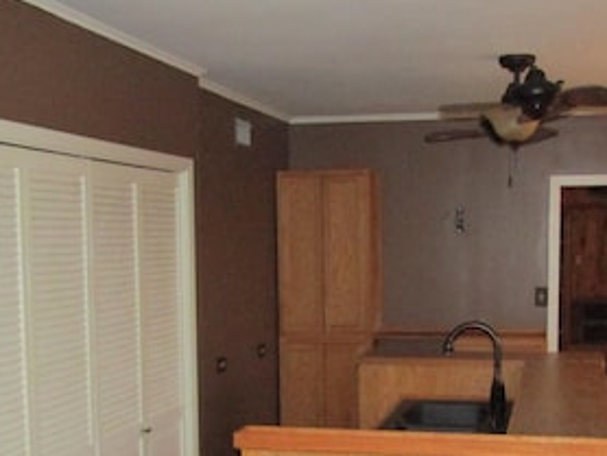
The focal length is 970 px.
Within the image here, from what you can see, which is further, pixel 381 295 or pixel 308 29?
pixel 381 295

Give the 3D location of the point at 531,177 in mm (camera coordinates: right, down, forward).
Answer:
(1470, -320, 6214)

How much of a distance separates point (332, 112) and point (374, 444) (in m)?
4.25

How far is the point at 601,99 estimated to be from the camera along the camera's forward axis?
3.86 meters

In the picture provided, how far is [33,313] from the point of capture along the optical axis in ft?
10.8

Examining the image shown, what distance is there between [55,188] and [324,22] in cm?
118

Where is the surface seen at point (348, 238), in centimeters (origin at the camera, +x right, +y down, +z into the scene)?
(28, 7, 609)

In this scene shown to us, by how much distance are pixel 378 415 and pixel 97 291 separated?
135 cm

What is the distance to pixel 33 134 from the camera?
10.8 ft

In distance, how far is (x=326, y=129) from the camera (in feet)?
21.5

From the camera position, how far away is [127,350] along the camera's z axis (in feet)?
13.1

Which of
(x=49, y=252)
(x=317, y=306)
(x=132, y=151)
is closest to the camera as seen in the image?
(x=49, y=252)

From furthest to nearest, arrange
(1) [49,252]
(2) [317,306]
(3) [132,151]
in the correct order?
(2) [317,306] → (3) [132,151] → (1) [49,252]

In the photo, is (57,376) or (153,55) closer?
(57,376)

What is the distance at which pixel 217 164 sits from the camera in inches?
203

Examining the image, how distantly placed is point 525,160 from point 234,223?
2.03 metres

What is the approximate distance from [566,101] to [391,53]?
843 mm

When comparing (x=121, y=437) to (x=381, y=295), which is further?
(x=381, y=295)

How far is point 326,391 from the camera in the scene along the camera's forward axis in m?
5.99

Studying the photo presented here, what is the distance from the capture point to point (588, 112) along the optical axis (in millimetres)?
5996

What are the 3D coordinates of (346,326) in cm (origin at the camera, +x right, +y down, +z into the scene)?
(27, 62, 603)

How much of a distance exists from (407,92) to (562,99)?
1674 millimetres

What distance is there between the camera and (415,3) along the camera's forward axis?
345 centimetres
